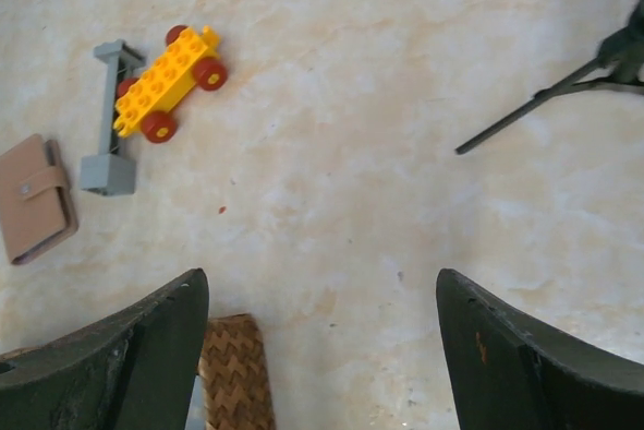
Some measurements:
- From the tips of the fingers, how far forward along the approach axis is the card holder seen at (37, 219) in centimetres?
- 19.1 cm
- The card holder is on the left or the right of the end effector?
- left
